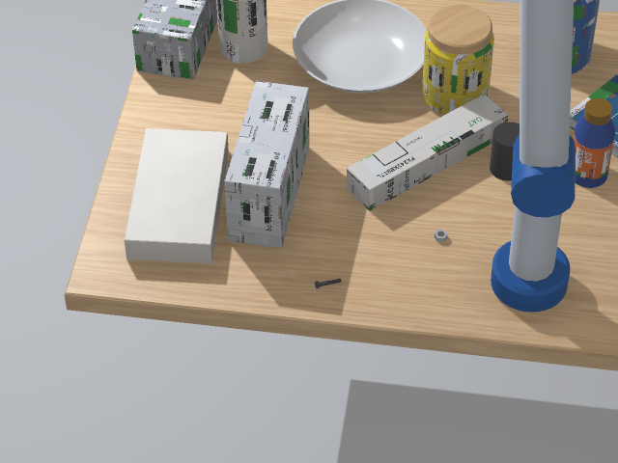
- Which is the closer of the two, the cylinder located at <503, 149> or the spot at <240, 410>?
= cylinder located at <503, 149>
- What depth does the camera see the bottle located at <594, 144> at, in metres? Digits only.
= 1.97
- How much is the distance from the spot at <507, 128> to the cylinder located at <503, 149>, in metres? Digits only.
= 0.03
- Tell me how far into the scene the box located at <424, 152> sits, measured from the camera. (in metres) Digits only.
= 2.01
